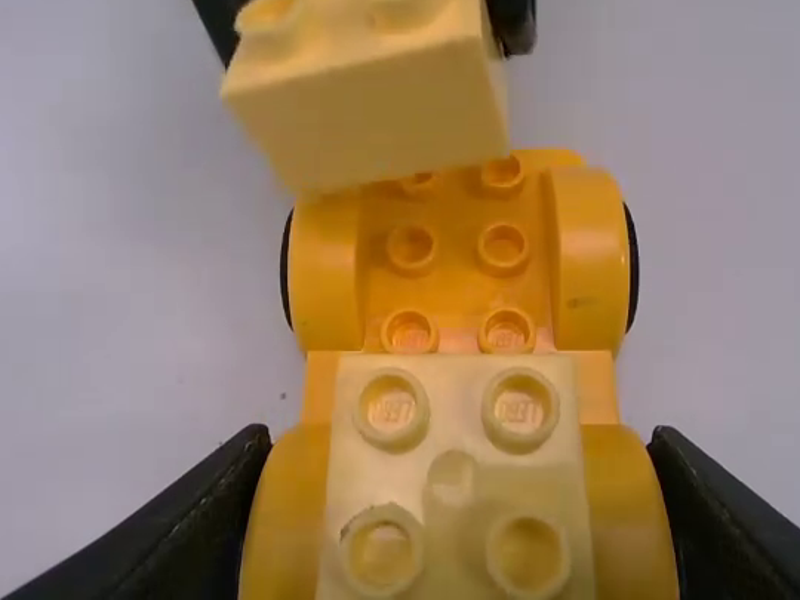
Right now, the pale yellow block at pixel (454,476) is 2.6 cm from the gripper tips.
